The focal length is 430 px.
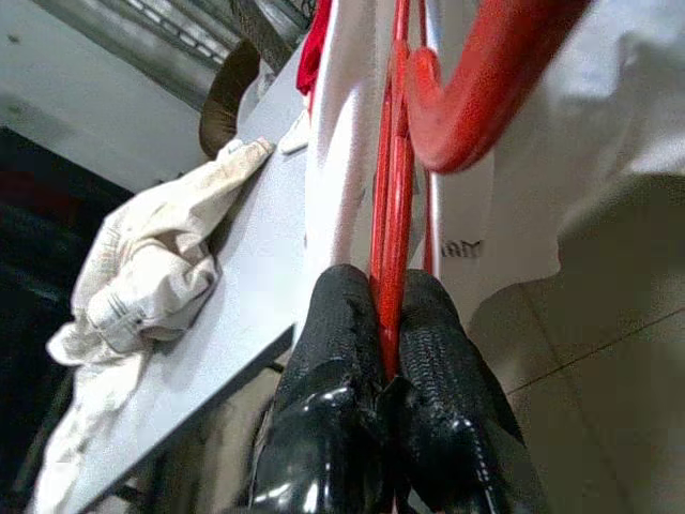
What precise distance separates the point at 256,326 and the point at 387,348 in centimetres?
33.8

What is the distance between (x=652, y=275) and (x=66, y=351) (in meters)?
1.07

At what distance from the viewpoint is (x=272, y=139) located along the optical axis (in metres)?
0.70

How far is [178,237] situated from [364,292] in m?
0.53

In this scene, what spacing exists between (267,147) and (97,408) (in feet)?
1.57

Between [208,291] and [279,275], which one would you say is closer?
[279,275]

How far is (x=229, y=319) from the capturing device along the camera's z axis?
45.6 centimetres

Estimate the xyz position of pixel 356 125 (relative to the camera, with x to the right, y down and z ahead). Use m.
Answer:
(0.005, -0.038, 0.128)

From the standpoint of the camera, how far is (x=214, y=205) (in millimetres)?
588

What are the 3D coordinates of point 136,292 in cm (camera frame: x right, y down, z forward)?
(-23.6, 4.6, 49.4)

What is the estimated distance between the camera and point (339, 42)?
13.1 centimetres

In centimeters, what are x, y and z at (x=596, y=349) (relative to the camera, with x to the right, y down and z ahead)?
(52.3, 19.8, 87.5)

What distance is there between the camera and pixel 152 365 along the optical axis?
2.027 ft

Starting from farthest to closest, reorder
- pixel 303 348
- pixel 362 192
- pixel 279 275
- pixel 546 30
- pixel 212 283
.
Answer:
pixel 212 283
pixel 279 275
pixel 362 192
pixel 303 348
pixel 546 30

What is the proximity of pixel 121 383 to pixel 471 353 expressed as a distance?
28.03 inches

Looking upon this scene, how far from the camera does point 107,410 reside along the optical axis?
26.26 inches

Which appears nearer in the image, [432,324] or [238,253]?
[432,324]

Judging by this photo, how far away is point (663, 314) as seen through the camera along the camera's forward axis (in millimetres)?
815

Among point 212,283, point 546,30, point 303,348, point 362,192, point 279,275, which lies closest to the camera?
point 546,30

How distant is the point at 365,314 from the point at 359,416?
19 mm

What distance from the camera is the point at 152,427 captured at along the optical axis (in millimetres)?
495

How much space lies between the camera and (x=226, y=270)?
0.55 m

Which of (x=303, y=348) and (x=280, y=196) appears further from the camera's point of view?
(x=280, y=196)
